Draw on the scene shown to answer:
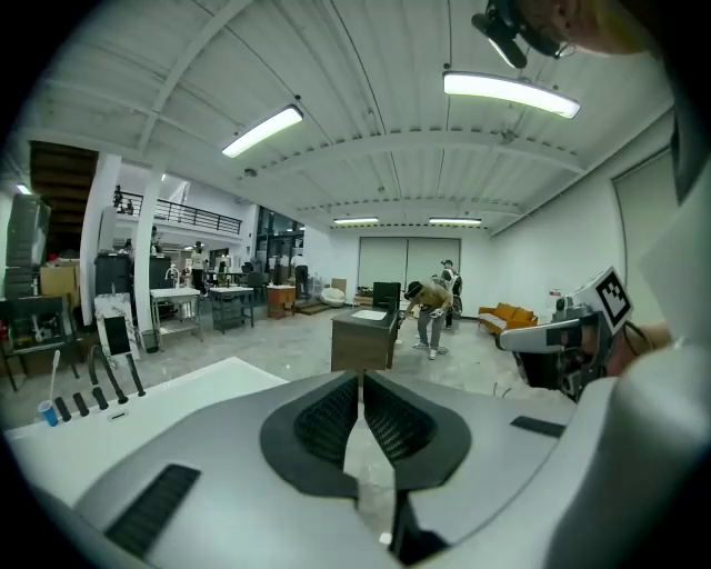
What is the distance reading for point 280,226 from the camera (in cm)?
577.1

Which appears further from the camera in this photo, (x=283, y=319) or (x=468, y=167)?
(x=283, y=319)

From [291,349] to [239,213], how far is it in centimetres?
563.1

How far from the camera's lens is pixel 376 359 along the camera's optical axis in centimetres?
127.1

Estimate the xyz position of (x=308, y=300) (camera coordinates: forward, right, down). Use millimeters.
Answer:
(5399, -1647, 483)

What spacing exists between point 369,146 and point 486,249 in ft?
15.817

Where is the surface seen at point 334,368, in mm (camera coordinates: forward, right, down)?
(1376, -204, 722)

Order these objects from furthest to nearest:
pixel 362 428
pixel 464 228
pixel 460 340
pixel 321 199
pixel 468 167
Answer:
pixel 464 228, pixel 321 199, pixel 460 340, pixel 468 167, pixel 362 428

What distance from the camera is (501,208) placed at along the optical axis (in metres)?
2.826

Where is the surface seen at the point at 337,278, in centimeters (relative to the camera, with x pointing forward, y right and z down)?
(584.5, -73.9, -26.7)

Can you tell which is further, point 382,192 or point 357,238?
point 357,238

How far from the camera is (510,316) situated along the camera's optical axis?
2883 millimetres

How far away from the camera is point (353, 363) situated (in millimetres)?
1323

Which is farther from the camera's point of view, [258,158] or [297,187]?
[297,187]

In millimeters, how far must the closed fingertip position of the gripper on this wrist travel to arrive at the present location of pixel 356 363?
1347

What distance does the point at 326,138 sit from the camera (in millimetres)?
1787

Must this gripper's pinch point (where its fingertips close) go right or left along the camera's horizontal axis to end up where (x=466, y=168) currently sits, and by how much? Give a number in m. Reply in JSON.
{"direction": "right", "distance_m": 1.684}

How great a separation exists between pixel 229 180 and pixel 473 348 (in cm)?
558.7

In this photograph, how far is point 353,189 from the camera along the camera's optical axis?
324.5cm

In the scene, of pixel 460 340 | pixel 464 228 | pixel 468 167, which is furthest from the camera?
pixel 464 228

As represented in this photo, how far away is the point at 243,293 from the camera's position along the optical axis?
2851 mm

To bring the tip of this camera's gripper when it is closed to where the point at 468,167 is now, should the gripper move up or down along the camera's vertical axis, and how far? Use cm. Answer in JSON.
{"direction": "up", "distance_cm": 190.2}

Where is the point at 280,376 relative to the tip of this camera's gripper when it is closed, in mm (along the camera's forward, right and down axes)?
(1532, -871, 951)

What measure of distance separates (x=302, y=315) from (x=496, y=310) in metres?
5.167

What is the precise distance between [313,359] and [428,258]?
4507 millimetres

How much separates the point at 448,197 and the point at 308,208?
3.569 meters

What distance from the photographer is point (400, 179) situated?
8.922 ft
